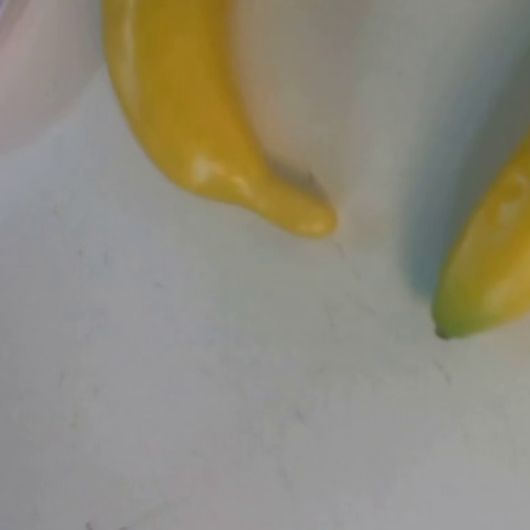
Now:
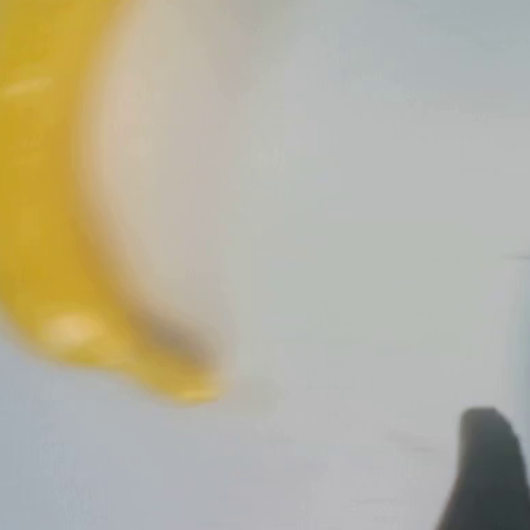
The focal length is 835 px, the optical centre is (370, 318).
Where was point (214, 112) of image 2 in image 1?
out of view
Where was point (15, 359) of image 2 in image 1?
[157, 213]
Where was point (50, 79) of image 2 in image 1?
out of view
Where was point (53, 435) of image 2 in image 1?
[190, 286]
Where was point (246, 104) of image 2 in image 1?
out of view
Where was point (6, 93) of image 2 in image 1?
out of view
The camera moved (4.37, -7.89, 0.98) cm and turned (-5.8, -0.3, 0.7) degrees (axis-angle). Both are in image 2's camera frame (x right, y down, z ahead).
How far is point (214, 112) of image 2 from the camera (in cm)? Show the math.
In image 1: out of view, so can't triangulate
Depth: about 24.7 cm
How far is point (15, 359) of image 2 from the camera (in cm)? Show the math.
In image 1: (157, 213)
Lens distortion: small
Corrected for the turn = (157, 213) rotated by (5.8, 0.3, -0.7) degrees = (156, 129)
Shift in y = 129 - 359 = -230 px
Pixels from centre = 129 - 318 = -189 px
Depth = (focal length * move down - pixels from centre * move ahead) / shift = (835 * (-7.89) - (-189) * 0.98) / (-230) = (-6588.15 - (-185.22)) / (-230) = -6402.93 / (-230) = 27.8 cm
